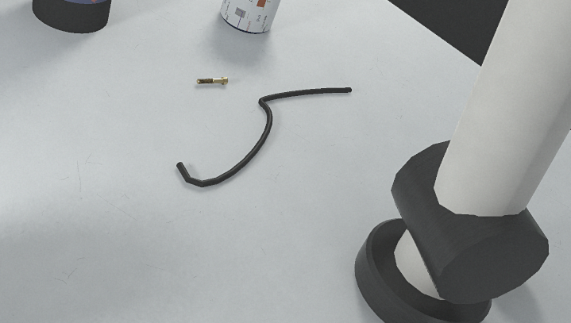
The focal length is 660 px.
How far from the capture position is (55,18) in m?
0.74

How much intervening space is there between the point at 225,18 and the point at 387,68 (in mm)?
245

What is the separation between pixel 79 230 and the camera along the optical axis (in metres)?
0.55

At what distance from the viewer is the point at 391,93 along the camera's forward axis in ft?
2.94

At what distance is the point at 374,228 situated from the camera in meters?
0.63

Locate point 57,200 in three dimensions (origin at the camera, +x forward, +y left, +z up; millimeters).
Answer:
(566, 197, -34)

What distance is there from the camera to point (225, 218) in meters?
0.62

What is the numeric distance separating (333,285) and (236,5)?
42.8cm

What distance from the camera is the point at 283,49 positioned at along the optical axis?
886mm

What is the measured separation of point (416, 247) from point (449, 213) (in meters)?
0.06

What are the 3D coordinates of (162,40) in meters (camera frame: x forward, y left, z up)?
(0.805, 0.152, 0.150)

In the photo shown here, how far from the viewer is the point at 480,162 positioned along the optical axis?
48.5 centimetres

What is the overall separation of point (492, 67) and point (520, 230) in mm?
134

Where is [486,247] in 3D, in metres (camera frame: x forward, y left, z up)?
(0.508, -0.155, -0.066)

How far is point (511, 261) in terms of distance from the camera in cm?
53.2

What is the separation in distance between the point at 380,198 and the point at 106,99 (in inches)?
12.31

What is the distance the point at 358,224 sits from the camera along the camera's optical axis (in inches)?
26.51
